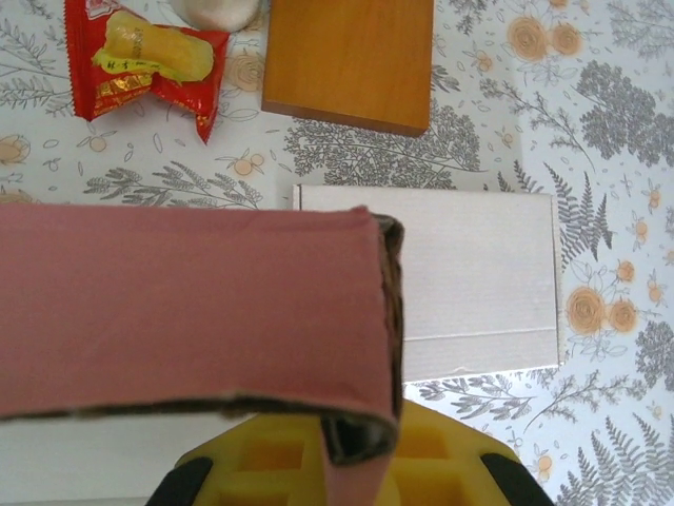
**Question:** Given 30 in, is point column 622, row 28 nearer the camera than that? Yes or no?
**Answer:** yes

**Question:** How far away does point column 92, row 123 sit from the point where this was shot? No need to be exact.
**Answer:** 10 in

**Question:** Please tell me the depth of the red snack packet seen at column 137, row 58 as seen from the camera. No need to be exact.
**Answer:** 9 in

**Question:** Work out how far the red snack packet seen at column 137, row 58 is from point column 68, row 67. No need to be exact.
**Answer:** 2 in

**Question:** how far is point column 38, row 135 from point column 336, row 164 in real life
No need to be exact.
**Answer:** 7 in

